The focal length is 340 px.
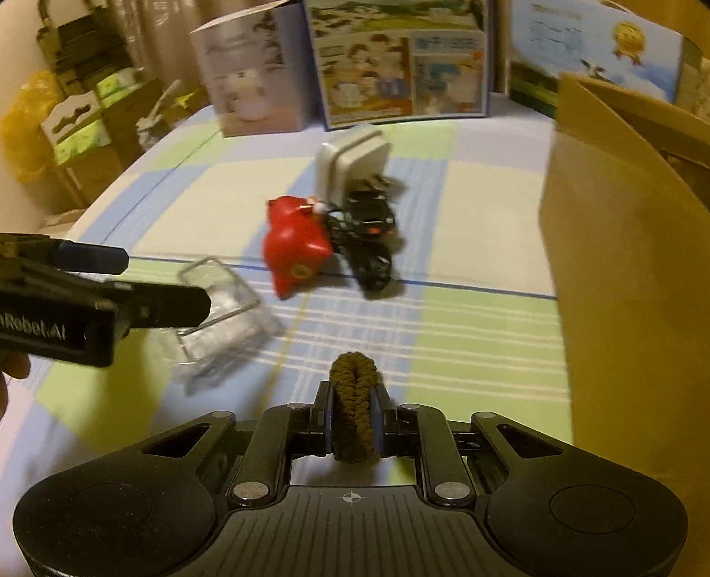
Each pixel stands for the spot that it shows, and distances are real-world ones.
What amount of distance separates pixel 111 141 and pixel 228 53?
2.661 ft

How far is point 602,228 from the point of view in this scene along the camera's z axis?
0.131 meters

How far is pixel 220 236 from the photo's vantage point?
0.295 metres

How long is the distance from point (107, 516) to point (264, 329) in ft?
0.591

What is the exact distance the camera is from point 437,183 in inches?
12.11

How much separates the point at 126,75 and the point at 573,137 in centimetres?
154.1

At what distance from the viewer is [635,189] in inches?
3.75

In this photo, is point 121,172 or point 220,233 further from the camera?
point 121,172

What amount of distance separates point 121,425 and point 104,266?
0.350ft

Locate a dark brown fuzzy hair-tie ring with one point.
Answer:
[352,405]

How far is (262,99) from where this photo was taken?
40.2 cm

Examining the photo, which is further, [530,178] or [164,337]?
[530,178]

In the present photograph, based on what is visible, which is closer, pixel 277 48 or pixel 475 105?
pixel 277 48

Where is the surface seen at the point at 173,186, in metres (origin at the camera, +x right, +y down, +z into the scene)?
(-0.232, -0.135, 0.386)

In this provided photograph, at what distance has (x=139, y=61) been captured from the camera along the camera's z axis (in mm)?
1283

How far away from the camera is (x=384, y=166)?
0.927 feet

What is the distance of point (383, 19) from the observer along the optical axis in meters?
0.307

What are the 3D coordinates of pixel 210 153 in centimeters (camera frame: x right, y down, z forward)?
(-20.4, -19.5, 43.4)

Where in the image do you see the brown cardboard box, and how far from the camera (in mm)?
[628, 276], 105 mm
